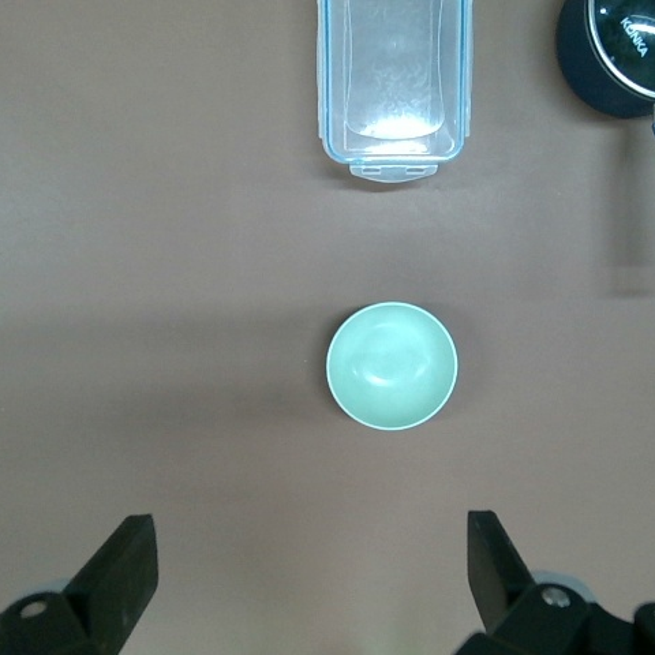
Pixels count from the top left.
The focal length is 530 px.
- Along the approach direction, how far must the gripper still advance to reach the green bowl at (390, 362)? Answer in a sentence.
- For the fingertips to be even with the green bowl at (390, 362), the arm must advance 413 mm.
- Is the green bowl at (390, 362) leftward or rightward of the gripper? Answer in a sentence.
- To center on the green bowl at (390, 362), the arm must translate right.
